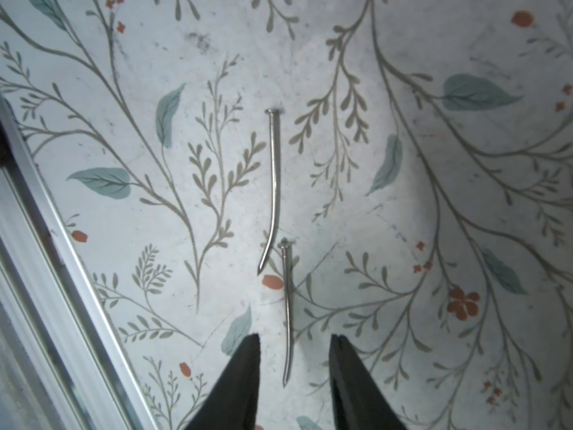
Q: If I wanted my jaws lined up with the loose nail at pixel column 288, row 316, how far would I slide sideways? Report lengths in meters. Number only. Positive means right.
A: -0.005
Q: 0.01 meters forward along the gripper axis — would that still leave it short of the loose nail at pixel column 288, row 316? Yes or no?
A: Yes
